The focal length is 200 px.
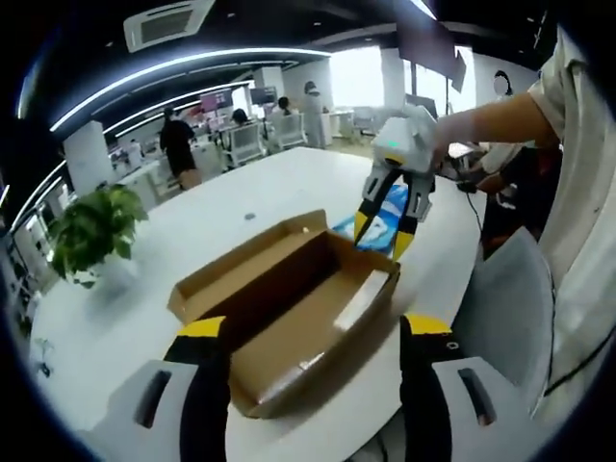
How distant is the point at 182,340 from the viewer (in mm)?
70

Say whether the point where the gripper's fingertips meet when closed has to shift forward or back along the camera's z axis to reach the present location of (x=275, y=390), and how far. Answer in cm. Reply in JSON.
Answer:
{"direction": "forward", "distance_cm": 7.8}

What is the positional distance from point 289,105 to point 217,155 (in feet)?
4.708

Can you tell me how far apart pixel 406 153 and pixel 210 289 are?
0.388 meters

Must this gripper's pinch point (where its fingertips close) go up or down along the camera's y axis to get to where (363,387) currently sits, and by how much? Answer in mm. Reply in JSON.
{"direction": "down", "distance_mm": 169}

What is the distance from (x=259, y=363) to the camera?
0.255m

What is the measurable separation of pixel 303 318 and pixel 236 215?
1.459 feet

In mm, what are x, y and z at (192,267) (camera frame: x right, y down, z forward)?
(-319, 97, 449)

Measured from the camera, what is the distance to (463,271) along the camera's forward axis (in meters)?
0.348

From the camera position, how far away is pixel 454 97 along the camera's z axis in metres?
2.757

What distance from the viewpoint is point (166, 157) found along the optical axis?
2.109m

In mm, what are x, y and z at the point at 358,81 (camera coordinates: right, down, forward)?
(1117, -3857, 4190)

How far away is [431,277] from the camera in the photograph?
356 millimetres

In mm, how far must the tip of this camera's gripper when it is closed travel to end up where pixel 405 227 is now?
187

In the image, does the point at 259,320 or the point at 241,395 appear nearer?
the point at 241,395

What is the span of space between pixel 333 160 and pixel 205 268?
0.832 m

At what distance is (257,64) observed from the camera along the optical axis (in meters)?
4.406

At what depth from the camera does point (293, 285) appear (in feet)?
1.148

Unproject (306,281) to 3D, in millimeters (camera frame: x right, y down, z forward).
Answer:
(-17, 97, 372)

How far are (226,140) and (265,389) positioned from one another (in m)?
3.425

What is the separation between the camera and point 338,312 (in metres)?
0.323

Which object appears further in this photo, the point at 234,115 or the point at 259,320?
the point at 234,115

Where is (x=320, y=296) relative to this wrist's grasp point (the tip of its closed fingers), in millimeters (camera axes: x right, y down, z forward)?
(12, 72, 229)

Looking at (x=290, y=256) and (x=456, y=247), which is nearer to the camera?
(x=290, y=256)

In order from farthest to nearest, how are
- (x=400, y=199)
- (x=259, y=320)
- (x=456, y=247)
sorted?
(x=400, y=199), (x=456, y=247), (x=259, y=320)

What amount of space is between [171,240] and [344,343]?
62.5 cm

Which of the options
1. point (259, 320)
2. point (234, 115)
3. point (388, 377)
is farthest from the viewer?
point (234, 115)
